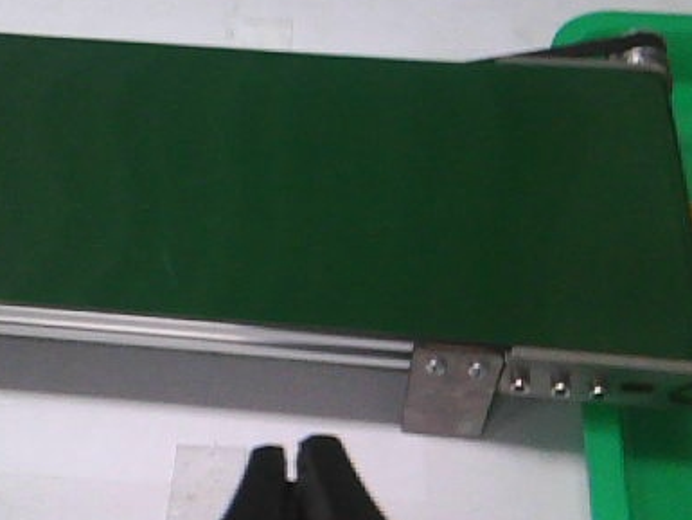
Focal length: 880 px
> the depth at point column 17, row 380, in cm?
about 39.4 centimeters
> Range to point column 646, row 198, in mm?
about 376 millimeters
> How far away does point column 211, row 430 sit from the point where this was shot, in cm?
about 38.5 centimeters
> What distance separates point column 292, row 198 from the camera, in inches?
about 14.6 inches
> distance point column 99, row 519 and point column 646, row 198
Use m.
about 0.261 meters
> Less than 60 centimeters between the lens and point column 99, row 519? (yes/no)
yes
